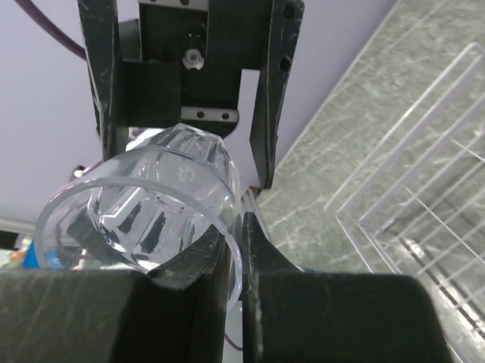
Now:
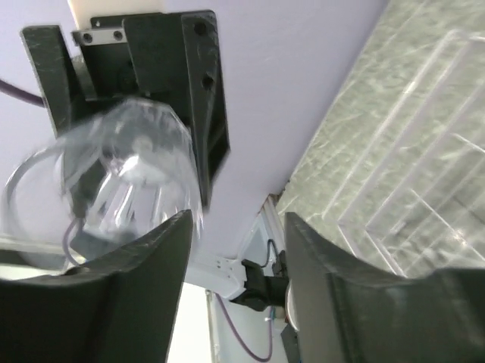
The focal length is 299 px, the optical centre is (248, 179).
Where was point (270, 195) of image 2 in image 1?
[250, 187]
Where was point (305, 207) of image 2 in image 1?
[289, 201]
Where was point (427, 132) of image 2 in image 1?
[421, 138]
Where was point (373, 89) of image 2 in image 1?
[368, 93]
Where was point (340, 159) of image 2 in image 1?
[330, 156]
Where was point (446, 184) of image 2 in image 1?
[437, 186]
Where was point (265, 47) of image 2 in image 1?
hidden
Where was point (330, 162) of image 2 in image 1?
[318, 159]
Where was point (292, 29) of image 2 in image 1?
hidden
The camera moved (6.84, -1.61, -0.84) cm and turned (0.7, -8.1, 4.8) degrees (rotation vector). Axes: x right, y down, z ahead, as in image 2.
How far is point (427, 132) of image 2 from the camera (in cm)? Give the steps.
In image 1: (421, 138)
Lens distortion: small
With the camera's turn undone = (421, 138) rotated by (-0.7, 8.1, -4.8) degrees = (478, 120)
Parallax in x = 478 - 427 = 51 px
Pixels from centre = 478 - 248 = 230 px
Depth = (focal length · move right - pixels from centre · move ahead) / parallax = (299 · 6.84 - 230 · (-0.84)) / 51 = (2045.16 - (-193.2)) / 51 = 2238.36 / 51 = 43.9 cm
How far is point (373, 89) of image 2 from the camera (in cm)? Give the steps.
In image 1: (368, 93)
Lens distortion: small
With the camera's turn undone = (368, 93) rotated by (-0.7, 8.1, -4.8) degrees = (412, 79)
Parallax in x = 412 - 373 = 39 px
Pixels from centre = 412 - 248 = 164 px
Depth = (focal length · move right - pixels from centre · move ahead) / parallax = (299 · 6.84 - 164 · (-0.84)) / 39 = (2045.16 - (-137.76)) / 39 = 2182.92 / 39 = 56.0 cm
